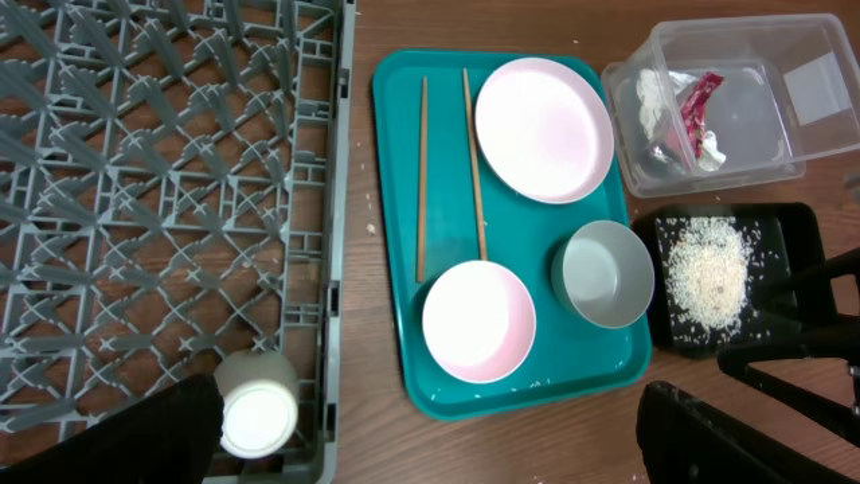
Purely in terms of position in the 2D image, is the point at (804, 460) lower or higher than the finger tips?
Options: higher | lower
lower
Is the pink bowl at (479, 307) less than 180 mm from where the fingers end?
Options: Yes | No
No
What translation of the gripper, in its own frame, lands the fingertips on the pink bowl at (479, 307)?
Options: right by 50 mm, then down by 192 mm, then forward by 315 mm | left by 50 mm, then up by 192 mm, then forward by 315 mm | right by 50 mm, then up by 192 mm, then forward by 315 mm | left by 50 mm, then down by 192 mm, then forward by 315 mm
right by 50 mm, then down by 192 mm, then forward by 315 mm
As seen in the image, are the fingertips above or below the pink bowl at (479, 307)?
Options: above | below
below
